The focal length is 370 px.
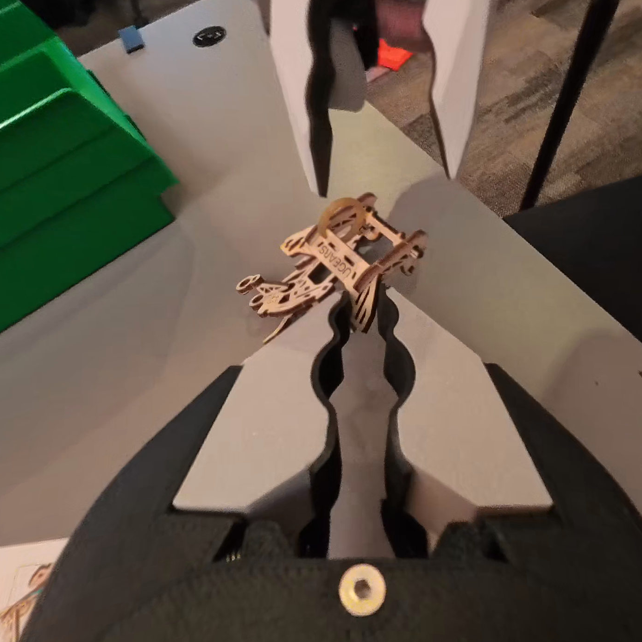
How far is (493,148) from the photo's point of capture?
112.9 cm

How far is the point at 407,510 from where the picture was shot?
72 mm

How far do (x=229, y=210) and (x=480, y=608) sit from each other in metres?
0.28

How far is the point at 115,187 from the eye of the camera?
24.9 cm

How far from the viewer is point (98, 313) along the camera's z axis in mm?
269

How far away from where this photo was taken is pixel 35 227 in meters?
0.24

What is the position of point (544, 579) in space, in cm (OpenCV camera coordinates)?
(3.2, 3.7, 4.9)

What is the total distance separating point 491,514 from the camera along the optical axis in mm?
58

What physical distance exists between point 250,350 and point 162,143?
21.9 centimetres

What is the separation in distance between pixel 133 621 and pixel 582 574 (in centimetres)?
6.1

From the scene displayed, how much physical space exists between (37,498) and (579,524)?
261 mm

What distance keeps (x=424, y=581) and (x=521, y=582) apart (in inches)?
0.51

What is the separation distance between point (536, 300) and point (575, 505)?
172mm

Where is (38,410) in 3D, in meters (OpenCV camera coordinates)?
(-0.166, 0.055, 0.245)

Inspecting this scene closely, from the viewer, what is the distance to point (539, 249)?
0.26 meters

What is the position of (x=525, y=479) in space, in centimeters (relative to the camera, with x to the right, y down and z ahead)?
(3.7, 2.9, 6.2)

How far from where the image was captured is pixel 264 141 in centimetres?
31.3

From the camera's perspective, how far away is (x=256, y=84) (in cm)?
35.0
